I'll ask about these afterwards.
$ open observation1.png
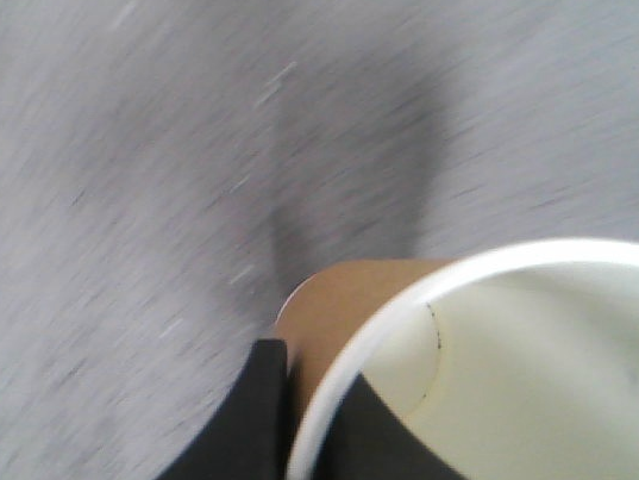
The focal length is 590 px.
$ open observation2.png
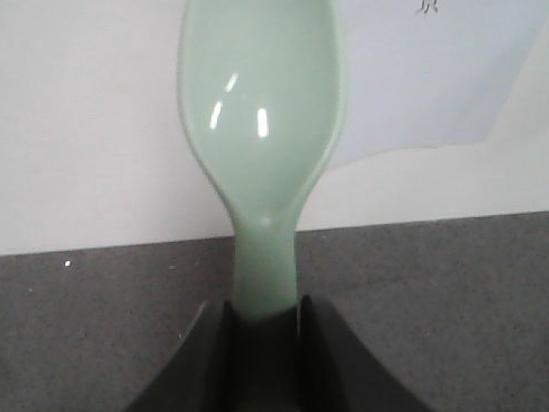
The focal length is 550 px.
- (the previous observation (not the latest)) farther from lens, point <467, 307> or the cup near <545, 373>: Point <467, 307>
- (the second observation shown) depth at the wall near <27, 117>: 0.477 metres
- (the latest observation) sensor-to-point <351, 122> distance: 0.518 metres
